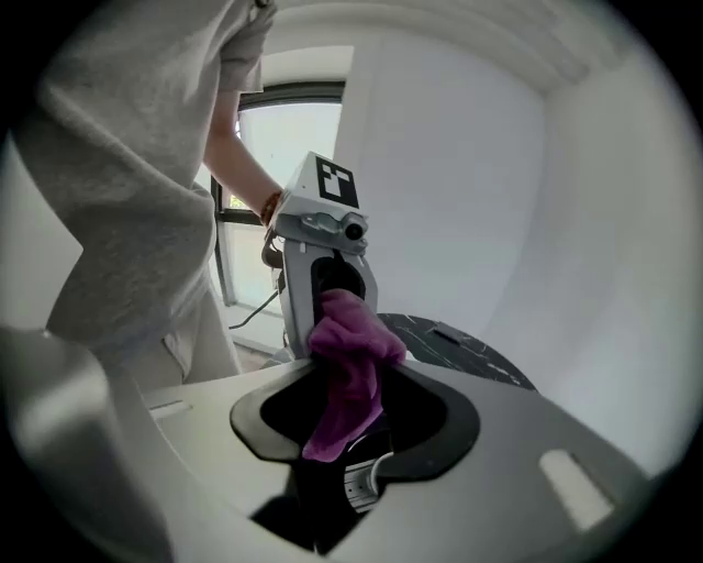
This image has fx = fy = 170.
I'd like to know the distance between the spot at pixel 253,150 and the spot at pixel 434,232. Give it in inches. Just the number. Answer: 52.4
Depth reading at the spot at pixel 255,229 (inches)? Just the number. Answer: 43.1
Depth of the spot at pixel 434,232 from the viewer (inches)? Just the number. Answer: 27.2
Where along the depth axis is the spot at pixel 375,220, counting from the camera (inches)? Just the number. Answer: 27.0
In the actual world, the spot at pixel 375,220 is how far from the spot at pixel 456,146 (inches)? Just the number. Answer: 19.4
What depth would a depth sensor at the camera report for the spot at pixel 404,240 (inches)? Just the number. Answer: 28.1
